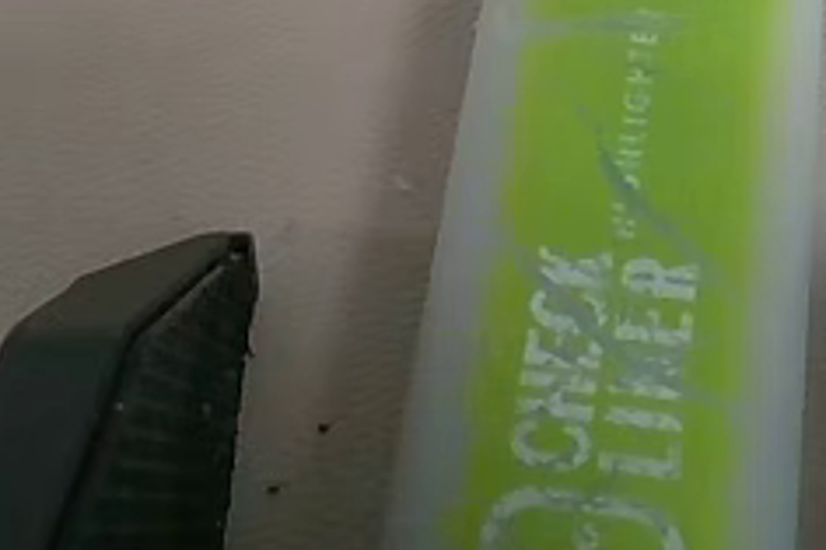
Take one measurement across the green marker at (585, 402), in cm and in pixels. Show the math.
Actual span ≈ 2.4 cm
Edge pixels: (413, 395), (801, 413)
Span in the image = √((801 - 413)² + (413 - 395)²) = 388 px
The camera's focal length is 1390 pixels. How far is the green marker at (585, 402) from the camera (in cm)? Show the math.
Distance from the camera = focal length · actual span / span in the image = 1390 · 2.4 / 388 = 8.6 cm
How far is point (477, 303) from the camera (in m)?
0.089
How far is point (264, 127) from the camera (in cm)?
11.2
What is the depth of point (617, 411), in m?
0.084
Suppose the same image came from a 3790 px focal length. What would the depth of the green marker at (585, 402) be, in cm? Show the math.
Distance from the camera = focal length · actual span / span in the image = 3790 · 2.4 / 388 = 23.4 cm
